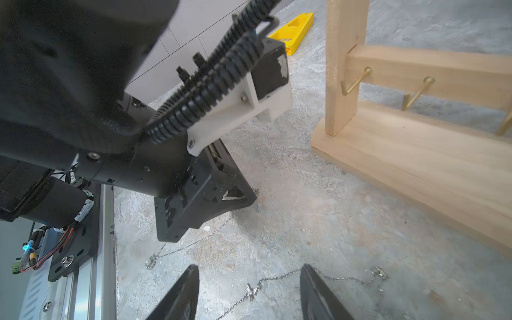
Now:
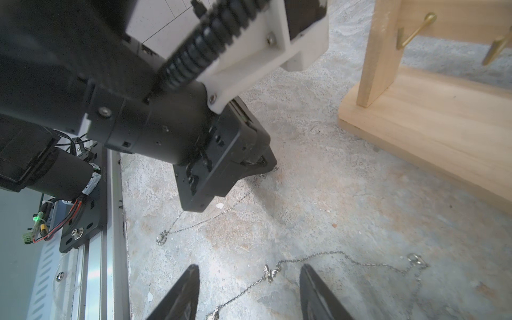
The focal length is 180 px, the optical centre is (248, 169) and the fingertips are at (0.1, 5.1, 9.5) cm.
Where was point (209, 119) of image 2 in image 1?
[188, 159]
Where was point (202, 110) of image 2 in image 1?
[182, 152]
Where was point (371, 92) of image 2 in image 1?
[335, 124]
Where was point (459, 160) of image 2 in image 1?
[408, 181]
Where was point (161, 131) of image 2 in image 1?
[143, 170]
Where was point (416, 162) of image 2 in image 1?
[376, 183]
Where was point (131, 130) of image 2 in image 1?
[116, 170]
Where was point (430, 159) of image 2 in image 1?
[386, 181]
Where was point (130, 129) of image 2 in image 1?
[115, 169]
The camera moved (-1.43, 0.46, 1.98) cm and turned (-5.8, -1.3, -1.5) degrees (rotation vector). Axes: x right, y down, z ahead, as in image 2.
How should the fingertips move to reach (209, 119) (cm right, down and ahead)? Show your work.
Same point in image 1: (188, 159)
Lens distortion: small, but non-square pixels can throw off triangulation
Depth ≈ 12.3 cm
Right of the camera ≈ -2.6 cm
Down from the camera ≈ -3.2 cm
Offset = (right, down, depth) − fingertips = (-2.6, -3.2, 12.3) − (0.1, 5.1, 9.5) = (-2.7, -8.3, 2.8) cm
Between the fingers? no
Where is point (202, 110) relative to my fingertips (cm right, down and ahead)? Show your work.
Same point in image 1: (182, 152)
Lens distortion: small, but non-square pixels can throw off triangulation
Depth ≈ 12.0 cm
Right of the camera ≈ -3.0 cm
Down from the camera ≈ -3.7 cm
Offset = (right, down, depth) − fingertips = (-3.0, -3.7, 12.0) − (0.1, 5.1, 9.5) = (-3.1, -8.8, 2.5) cm
Between the fingers? no
